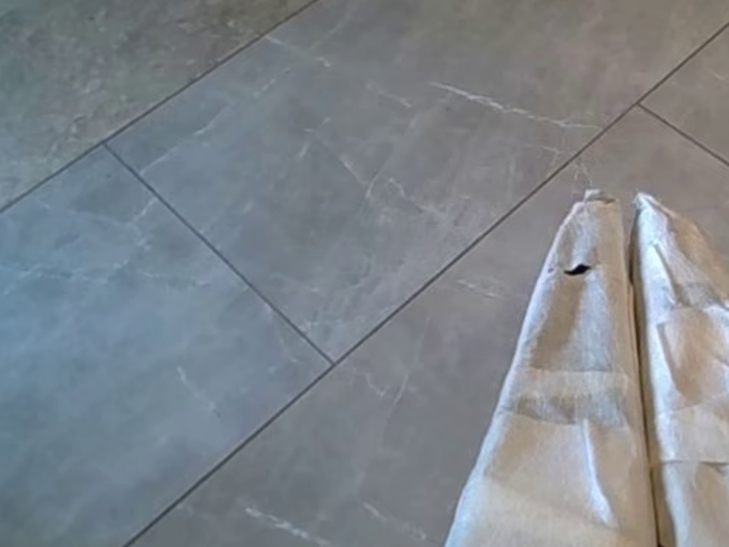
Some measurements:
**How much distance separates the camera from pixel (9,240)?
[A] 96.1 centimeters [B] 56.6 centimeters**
A

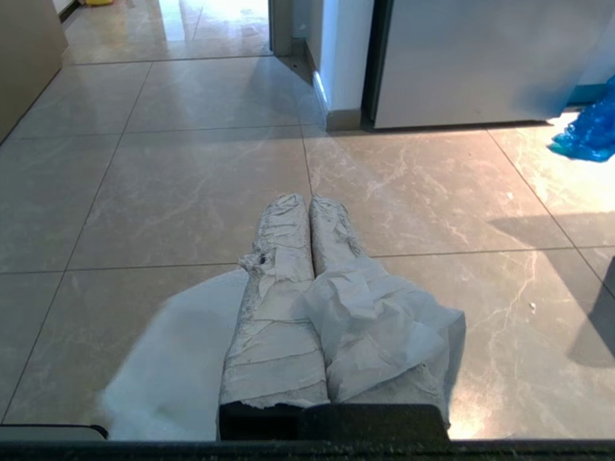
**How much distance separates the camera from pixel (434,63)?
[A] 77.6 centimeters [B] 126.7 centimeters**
B

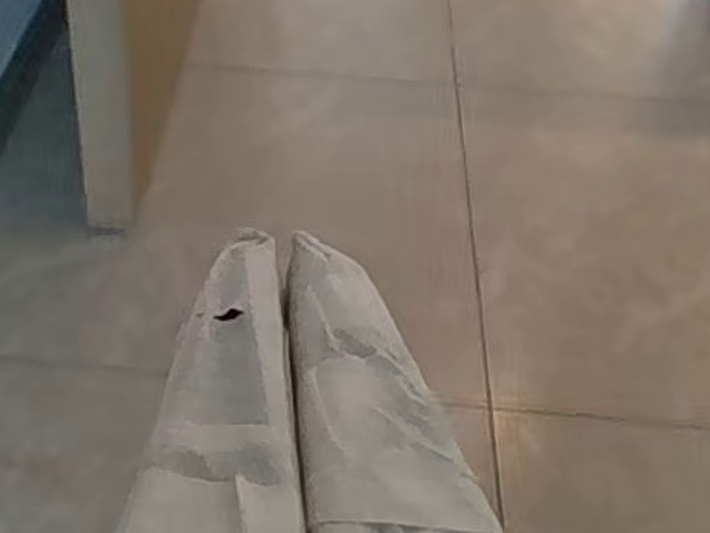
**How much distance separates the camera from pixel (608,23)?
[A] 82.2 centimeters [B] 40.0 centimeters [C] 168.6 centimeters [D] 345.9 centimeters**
C

